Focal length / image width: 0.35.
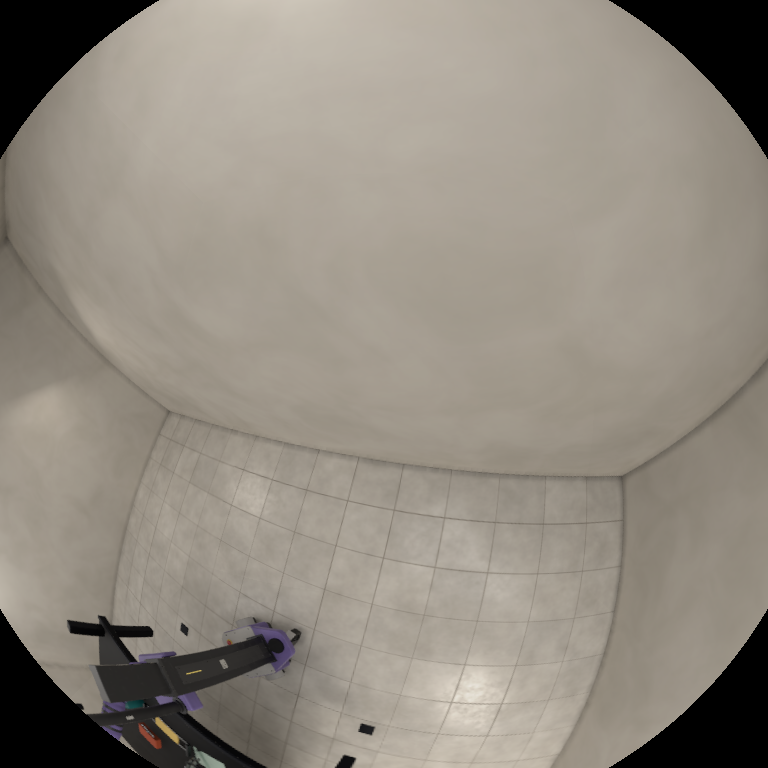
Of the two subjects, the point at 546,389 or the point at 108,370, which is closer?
the point at 546,389

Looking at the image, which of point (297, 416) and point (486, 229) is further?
point (297, 416)

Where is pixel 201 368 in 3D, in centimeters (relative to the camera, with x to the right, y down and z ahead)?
(-90.4, -7.7, 111.6)

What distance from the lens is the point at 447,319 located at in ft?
1.883

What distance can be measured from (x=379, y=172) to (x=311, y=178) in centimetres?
11.9

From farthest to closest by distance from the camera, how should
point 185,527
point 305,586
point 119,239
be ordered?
point 185,527 → point 305,586 → point 119,239

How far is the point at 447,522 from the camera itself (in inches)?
53.59

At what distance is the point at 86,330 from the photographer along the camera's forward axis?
116.2 cm

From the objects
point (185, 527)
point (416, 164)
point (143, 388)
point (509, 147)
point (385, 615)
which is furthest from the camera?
point (143, 388)

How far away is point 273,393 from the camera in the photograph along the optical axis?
44.96 inches

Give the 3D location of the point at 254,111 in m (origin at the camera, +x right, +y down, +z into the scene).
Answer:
(-0.211, -0.443, 0.234)

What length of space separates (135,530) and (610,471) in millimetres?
4067

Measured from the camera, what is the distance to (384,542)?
1.365 meters

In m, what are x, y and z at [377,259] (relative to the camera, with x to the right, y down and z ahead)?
(-0.013, -0.241, 0.480)

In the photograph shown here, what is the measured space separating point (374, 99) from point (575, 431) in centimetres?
115.3

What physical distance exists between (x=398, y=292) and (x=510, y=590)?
1.564 m

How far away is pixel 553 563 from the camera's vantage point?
1061mm

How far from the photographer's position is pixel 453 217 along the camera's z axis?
0.373 metres

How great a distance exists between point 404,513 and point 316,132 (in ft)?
5.421

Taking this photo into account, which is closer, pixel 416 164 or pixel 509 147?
pixel 509 147

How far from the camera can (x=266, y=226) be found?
445 millimetres

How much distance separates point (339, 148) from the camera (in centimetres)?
30.0

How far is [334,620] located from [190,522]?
1.421m
